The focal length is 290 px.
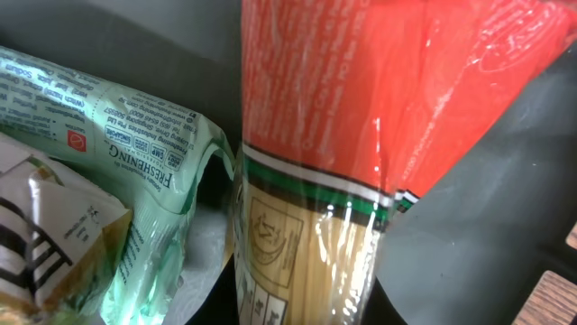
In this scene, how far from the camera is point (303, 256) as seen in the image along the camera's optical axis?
67 mm

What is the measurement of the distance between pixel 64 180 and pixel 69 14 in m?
0.060

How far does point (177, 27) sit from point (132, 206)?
0.065m

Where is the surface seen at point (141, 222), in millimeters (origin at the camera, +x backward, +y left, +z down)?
(-101, 52, 21)

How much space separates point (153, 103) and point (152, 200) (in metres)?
0.033

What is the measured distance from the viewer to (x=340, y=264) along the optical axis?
6.7 centimetres

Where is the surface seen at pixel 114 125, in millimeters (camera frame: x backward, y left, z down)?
(-97, 58, -12)

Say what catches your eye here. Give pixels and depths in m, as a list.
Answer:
- spaghetti packet (315,181): 0.067 m
- spaghetti pack (361,118): 0.067 m

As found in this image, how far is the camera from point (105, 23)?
104mm

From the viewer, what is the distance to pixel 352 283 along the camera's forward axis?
6.8 cm

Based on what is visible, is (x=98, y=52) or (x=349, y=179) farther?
(x=98, y=52)

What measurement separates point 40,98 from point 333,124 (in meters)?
0.099

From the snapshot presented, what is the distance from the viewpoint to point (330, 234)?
6.7 cm

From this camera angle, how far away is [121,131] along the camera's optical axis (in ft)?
0.318

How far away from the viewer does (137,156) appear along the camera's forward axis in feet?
0.321

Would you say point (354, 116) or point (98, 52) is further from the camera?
point (98, 52)

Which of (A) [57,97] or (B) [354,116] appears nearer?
(B) [354,116]

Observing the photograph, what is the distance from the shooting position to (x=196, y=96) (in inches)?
4.41
